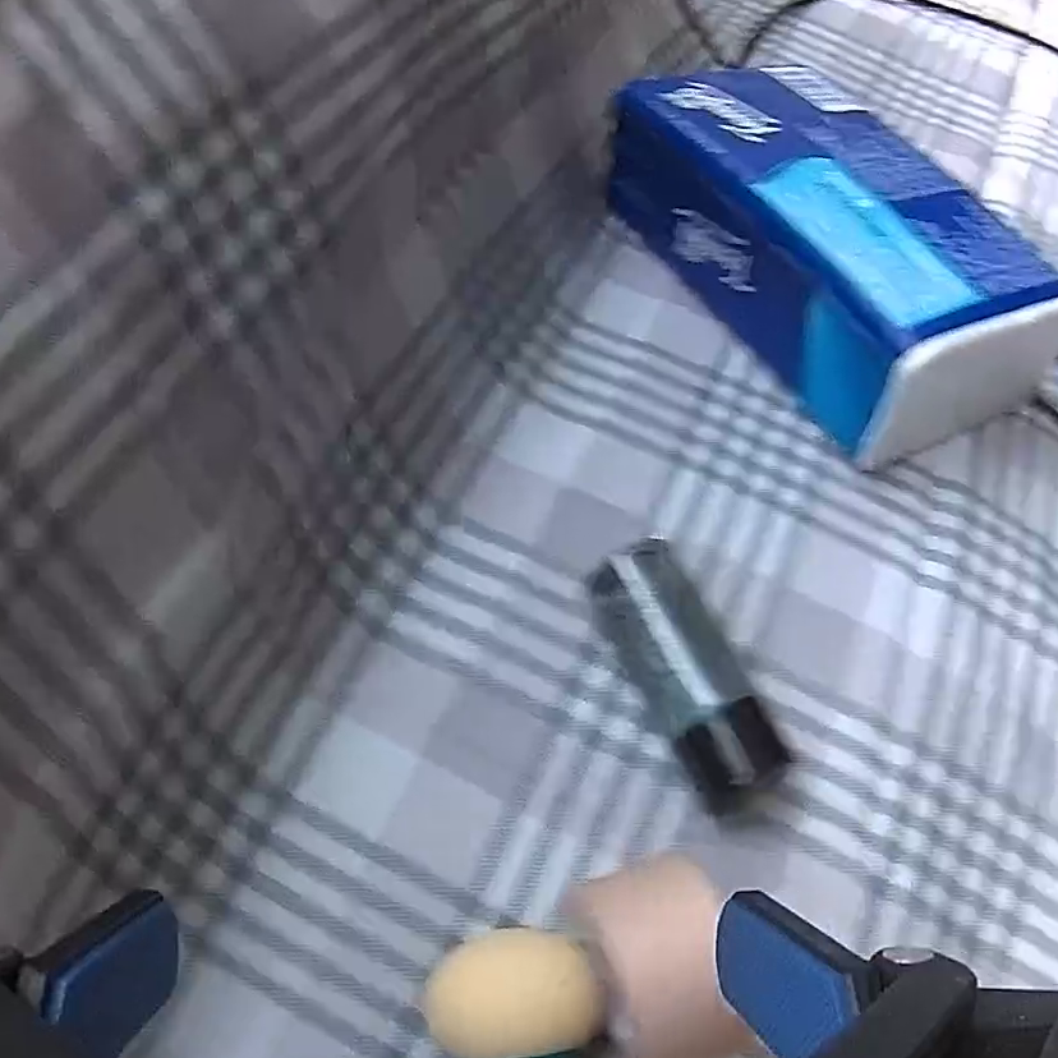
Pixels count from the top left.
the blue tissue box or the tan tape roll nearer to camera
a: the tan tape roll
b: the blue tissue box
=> a
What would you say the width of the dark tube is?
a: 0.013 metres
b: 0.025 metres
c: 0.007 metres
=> b
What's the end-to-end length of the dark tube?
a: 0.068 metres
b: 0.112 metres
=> a
